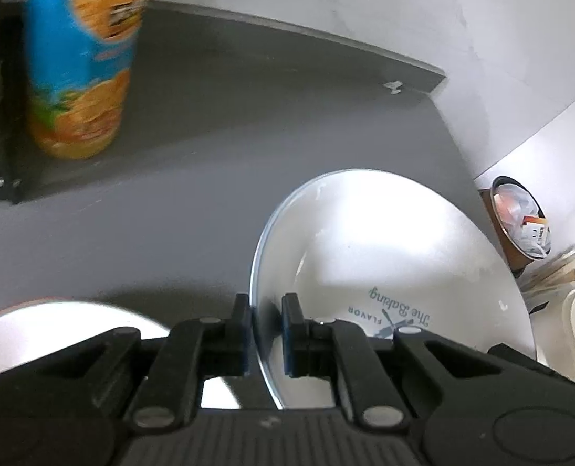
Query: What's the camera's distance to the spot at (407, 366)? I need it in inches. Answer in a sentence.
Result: I'd estimate 3.4 inches.
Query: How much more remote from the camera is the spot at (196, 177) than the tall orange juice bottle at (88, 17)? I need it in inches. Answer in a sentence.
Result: The spot at (196, 177) sits 6.7 inches further back.
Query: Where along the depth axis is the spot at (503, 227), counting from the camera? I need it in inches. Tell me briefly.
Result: 31.1 inches.
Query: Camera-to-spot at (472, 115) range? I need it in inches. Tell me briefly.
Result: Depth: 30.0 inches.
